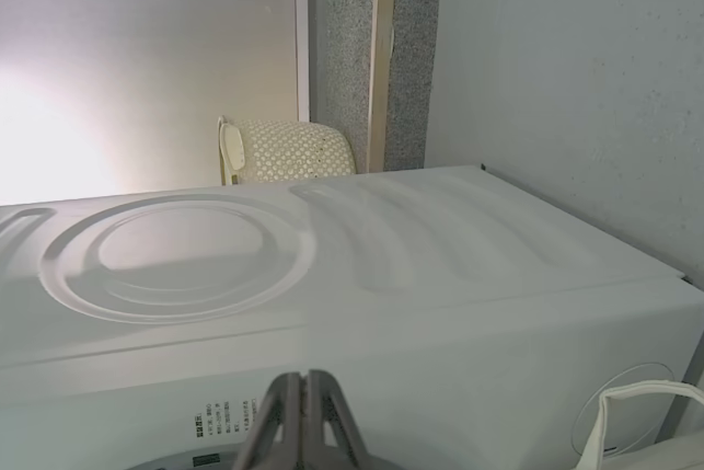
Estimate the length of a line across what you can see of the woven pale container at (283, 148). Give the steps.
Actual size: about 25.2 cm
Opposite edges: (220, 151), (349, 145)
Size in the image = sqrt((349 - 220)^2 + (151 - 145)^2) = 129 px
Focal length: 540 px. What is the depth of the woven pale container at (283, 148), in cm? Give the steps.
Depth = focal length * actual size / size in the image = 540 * 25.2 / 129 = 105.5 cm
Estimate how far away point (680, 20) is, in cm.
50.0
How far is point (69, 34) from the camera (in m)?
1.093
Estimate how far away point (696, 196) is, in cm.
50.8
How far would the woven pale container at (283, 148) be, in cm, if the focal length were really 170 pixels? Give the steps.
Depth = focal length * actual size / size in the image = 170 * 25.2 / 129 = 33.2 cm
